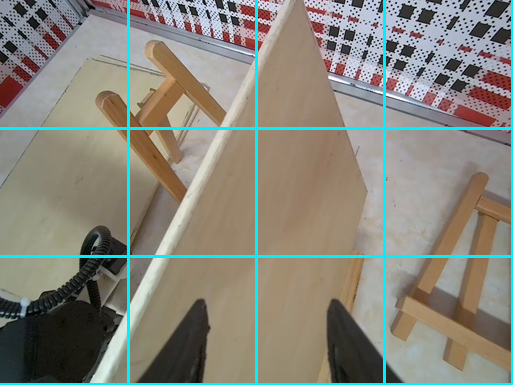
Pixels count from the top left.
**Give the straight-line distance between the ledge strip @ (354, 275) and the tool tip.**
0.297 m

